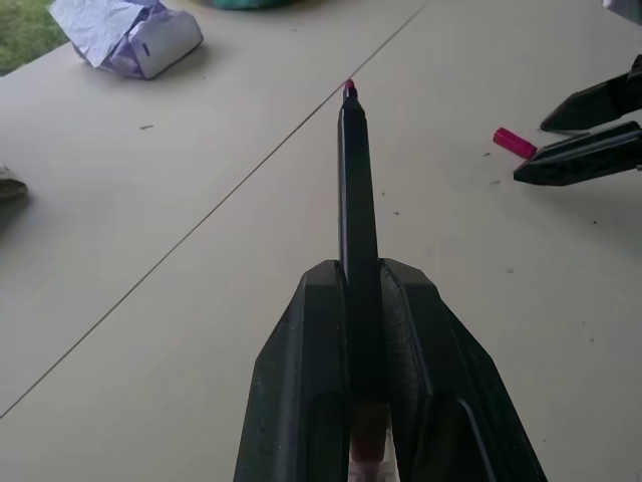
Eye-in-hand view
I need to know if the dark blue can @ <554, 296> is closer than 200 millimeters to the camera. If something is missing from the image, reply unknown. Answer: unknown
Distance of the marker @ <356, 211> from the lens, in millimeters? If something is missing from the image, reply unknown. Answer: 100 millimeters
